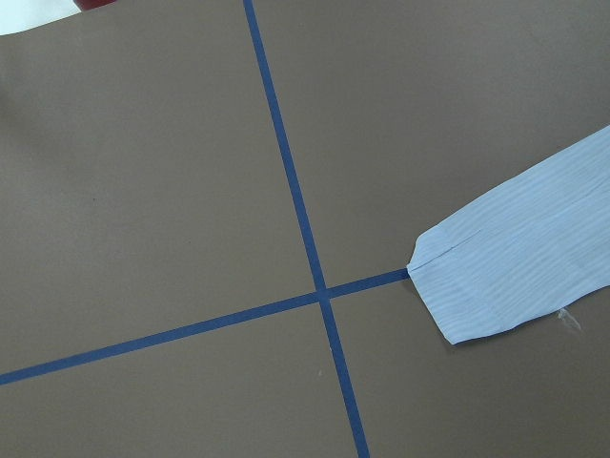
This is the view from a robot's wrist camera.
**Question:** Work out whether the point at (406, 72) or the point at (500, 340) is the more distant one.
**Answer:** point at (406, 72)

**Question:** What's the camera depth reading for the point at (242, 358) (centimetres)? Round it.
**Answer:** 42

**Question:** From where this photo was taken, how far away is the point at (554, 250) (centimetres)? Round it.
**Answer:** 41

**Question:** How distant is the point at (500, 340) from the point at (437, 155) (centimetres)? Round it.
**Answer:** 18

**Question:** camera to the point at (197, 435) distance pls
(in centimetres) Round it.
**Answer:** 40

**Question:** From the camera's point of view, is the point at (458, 97) more than 60 centimetres away?
**Answer:** no

**Question:** Along the viewing direction, how far away is the point at (437, 155) (centimetres)? Round it.
**Answer:** 44

